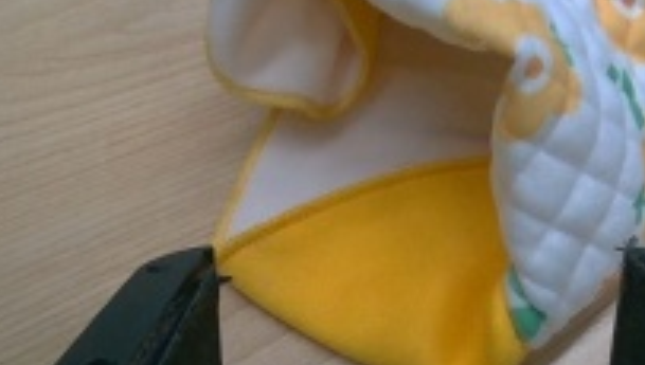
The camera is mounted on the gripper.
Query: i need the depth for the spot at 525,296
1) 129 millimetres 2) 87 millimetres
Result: 1
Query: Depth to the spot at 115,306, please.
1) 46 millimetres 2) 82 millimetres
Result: 2
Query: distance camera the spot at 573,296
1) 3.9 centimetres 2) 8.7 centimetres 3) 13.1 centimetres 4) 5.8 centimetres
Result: 3
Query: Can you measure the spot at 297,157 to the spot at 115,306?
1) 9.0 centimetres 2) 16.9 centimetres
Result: 1
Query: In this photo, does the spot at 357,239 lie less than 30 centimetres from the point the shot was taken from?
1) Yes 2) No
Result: 1
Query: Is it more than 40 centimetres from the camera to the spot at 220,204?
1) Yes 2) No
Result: 2
